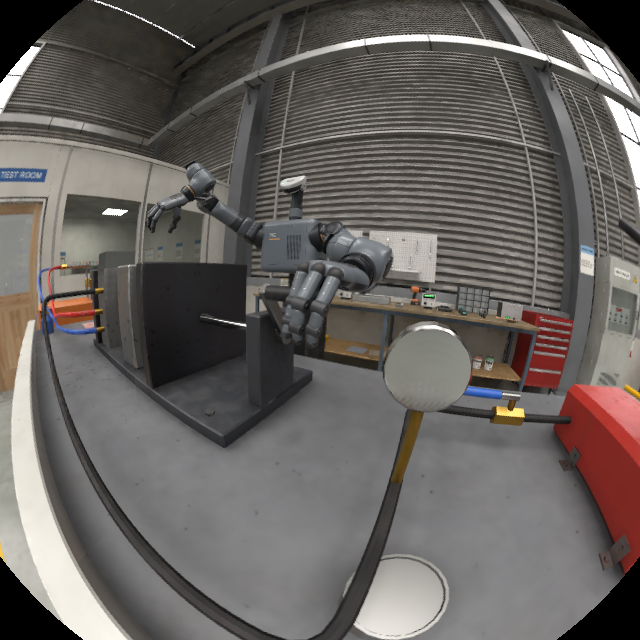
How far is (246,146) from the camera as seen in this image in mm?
3287

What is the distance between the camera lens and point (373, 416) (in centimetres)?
45.0

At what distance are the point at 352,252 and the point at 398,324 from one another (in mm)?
2920

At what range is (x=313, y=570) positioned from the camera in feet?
0.47

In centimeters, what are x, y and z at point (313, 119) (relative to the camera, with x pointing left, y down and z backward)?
(11.5, -353.2, -319.0)

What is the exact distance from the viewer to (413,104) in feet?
8.19

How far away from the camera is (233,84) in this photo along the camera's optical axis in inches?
115.00

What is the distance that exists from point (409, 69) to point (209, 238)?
15.437 feet

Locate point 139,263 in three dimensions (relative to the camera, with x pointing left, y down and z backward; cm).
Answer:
(34.3, -10.7, -35.7)

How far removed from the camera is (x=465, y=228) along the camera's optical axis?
264.4 centimetres

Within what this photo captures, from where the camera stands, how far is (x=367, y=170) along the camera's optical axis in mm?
3054

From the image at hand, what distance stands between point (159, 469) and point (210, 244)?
404.8 cm

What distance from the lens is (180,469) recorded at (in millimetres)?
255

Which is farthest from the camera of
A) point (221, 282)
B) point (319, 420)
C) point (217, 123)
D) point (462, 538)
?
point (217, 123)

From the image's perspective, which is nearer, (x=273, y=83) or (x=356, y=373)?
(x=356, y=373)

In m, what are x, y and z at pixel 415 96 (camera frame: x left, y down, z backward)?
(-1.544, -3.614, -2.449)

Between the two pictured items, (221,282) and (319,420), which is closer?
(319,420)

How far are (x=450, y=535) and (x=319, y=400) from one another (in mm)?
380

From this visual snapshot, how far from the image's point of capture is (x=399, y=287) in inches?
124.62

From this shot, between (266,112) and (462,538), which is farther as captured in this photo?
(266,112)

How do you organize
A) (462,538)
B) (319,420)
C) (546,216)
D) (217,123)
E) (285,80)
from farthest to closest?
(217,123), (285,80), (546,216), (319,420), (462,538)

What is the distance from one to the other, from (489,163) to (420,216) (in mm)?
1437

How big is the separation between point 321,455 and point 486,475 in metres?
0.27
